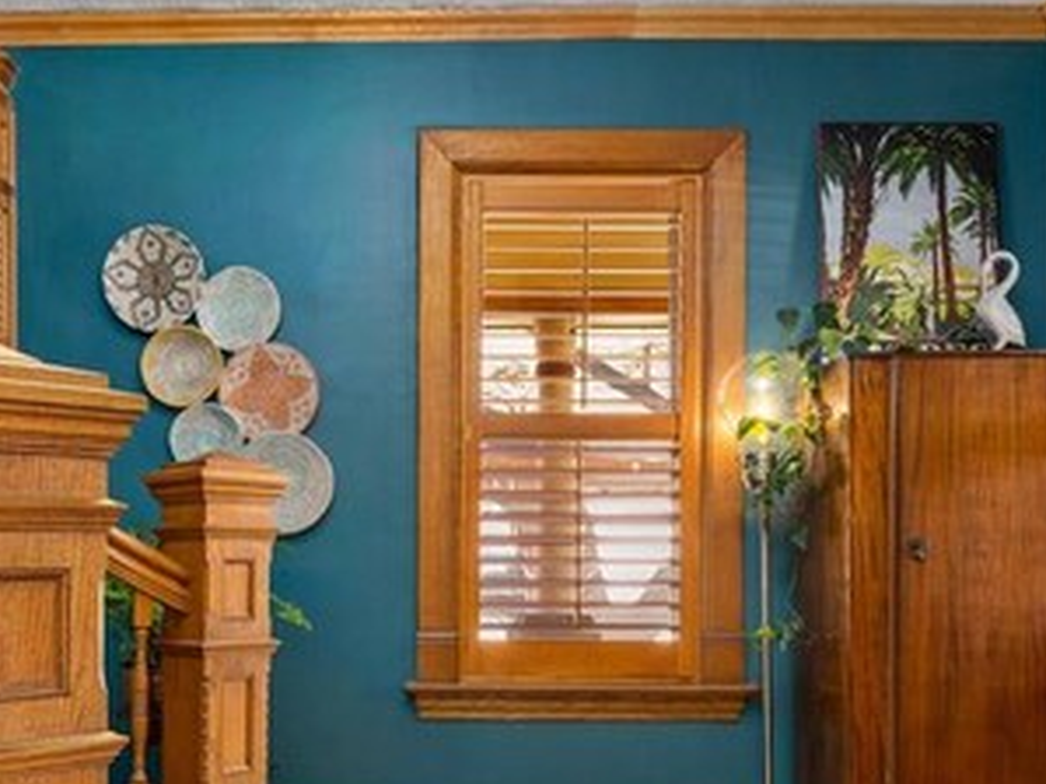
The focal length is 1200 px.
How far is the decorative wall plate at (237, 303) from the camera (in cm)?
423.4
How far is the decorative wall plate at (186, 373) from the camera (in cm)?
424.6
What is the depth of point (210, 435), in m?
4.230
